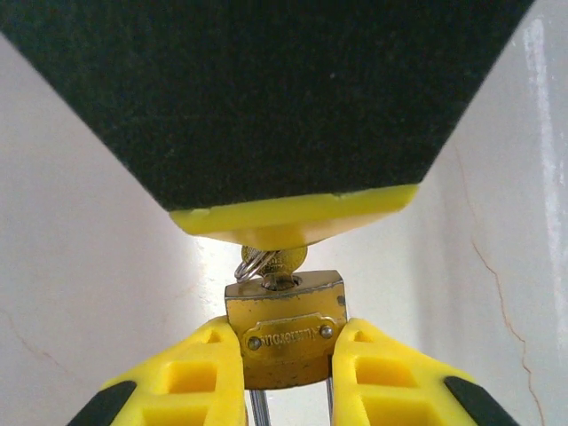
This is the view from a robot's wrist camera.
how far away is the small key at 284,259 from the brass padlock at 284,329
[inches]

0.6 in

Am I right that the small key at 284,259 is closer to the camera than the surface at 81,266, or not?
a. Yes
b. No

a. Yes

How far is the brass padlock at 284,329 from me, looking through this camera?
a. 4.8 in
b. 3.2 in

b. 3.2 in

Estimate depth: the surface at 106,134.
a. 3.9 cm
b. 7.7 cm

a. 3.9 cm

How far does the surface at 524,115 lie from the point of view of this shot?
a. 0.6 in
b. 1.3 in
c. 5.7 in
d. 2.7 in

c. 5.7 in

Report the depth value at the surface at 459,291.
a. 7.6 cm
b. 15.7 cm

b. 15.7 cm

